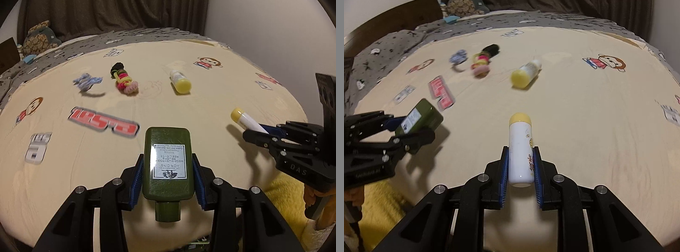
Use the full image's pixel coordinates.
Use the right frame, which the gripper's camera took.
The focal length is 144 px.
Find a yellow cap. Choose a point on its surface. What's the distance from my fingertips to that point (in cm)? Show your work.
Where the fingertips would meet: pixel (520, 155), depth ≈ 12.9 cm
Yellow cap: pixel (520, 119), depth ≈ 12.7 cm
Forward = object depth - fingertip depth = 12.7 - 12.9 = -0.2 cm
Right of the fingertips ≈ 0.0 cm
Down from the fingertips ≈ -3.4 cm
Total distance = √(forward² + right² + down²) = √((-0.2)² + 0.0² + (-3.4)²) = 3.4 cm
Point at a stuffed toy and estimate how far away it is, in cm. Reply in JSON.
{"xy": [464, 3], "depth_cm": 117.2}
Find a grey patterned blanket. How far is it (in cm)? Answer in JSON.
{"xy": [542, 21], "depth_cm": 59.6}
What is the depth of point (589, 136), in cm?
15.3
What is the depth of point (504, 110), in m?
0.197
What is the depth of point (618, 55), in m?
0.307
